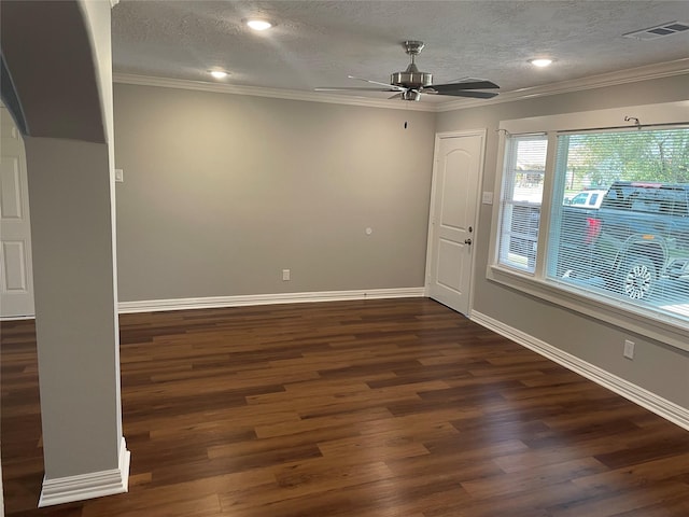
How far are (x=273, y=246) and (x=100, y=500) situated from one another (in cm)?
359

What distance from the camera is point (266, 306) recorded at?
5.77 m

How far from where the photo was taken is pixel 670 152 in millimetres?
3510

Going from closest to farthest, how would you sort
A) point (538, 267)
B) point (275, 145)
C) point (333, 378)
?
point (333, 378)
point (538, 267)
point (275, 145)

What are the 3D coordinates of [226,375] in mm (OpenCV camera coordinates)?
(-903, 895, 3875)

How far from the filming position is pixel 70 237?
217 centimetres

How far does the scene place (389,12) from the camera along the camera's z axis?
2574 millimetres

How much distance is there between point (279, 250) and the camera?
5785mm

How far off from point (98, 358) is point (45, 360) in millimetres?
213

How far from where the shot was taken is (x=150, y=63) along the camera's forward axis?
4.25 meters

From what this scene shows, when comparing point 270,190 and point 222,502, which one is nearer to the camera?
point 222,502

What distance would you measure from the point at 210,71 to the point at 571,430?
404 cm

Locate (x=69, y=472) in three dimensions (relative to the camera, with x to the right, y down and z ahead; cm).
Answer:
(-130, 101, 239)

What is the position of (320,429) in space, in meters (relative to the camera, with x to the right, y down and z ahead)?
(-0.15, 1.06, 3.15)

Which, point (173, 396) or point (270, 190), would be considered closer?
point (173, 396)

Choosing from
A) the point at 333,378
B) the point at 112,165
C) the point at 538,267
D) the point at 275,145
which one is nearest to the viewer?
the point at 112,165

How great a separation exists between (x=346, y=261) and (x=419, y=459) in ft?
11.2

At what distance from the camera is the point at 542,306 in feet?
15.2

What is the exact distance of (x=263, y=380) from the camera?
380 cm

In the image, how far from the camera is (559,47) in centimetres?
317

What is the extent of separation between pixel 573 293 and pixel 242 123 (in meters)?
3.66

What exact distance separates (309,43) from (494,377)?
2858 mm

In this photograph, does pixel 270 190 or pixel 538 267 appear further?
pixel 270 190
